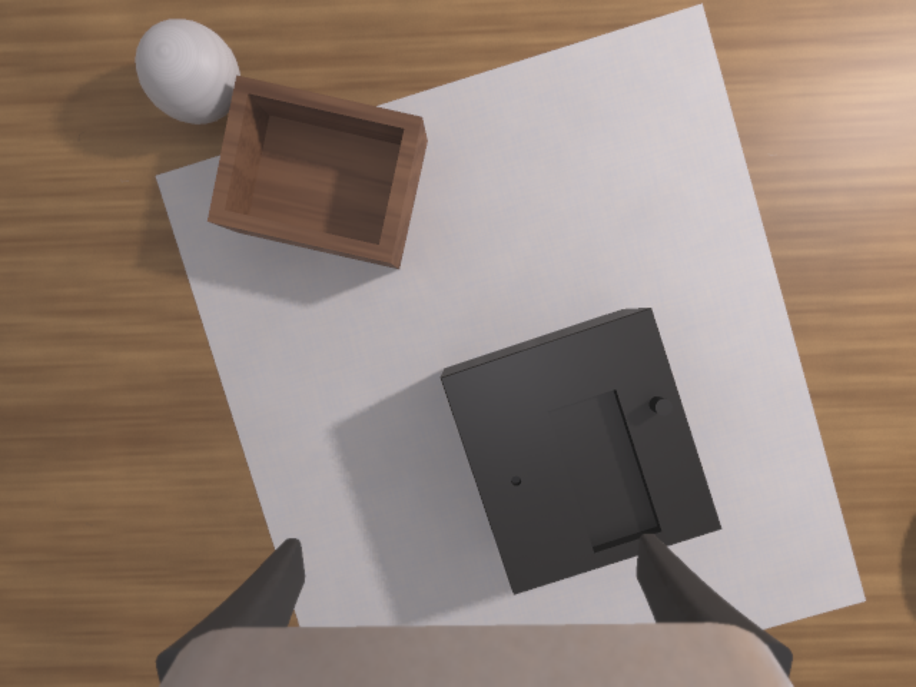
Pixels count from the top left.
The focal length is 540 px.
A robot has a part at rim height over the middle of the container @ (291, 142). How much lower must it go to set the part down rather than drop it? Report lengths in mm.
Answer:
25 mm
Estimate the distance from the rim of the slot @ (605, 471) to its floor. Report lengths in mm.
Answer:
6 mm
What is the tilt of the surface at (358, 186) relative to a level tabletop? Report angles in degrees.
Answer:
0 degrees
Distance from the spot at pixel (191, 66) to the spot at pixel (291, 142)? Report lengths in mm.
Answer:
50 mm
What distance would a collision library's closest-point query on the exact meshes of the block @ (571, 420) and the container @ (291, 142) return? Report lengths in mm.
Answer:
54 mm
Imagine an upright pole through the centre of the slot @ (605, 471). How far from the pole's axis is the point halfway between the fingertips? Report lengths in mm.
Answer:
58 mm
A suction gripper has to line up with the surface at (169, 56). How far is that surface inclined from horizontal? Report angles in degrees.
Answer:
9 degrees
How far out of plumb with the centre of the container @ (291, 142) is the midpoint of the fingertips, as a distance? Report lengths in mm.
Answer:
146 mm
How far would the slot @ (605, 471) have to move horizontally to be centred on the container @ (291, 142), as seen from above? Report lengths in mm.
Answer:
181 mm
